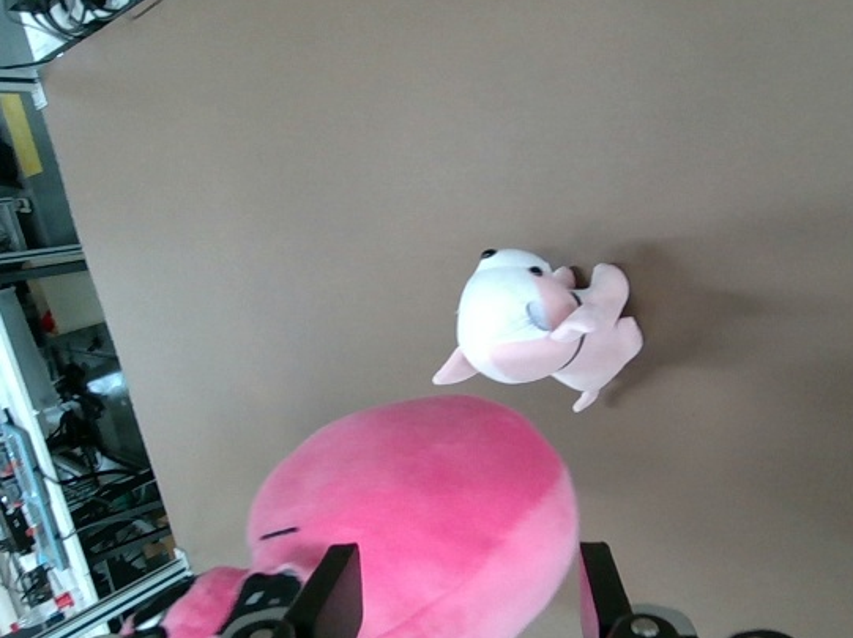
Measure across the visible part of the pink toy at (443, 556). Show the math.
Physical size ≈ 9.5 cm
Edge pixels: (329, 425), (513, 637)
Size in the image = sqrt((513 - 329)^2 + (637 - 425)^2) = 281 px
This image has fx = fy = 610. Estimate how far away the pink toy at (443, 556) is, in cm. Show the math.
Distance from the camera = focal length * physical size / size in the image = 610 * 9.5 / 281 = 20.6 cm
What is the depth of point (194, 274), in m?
1.10
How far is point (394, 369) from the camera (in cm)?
82.6
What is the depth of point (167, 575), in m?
1.61
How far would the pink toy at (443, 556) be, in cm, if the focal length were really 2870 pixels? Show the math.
Distance from the camera = focal length * physical size / size in the image = 2870 * 9.5 / 281 = 97.0 cm
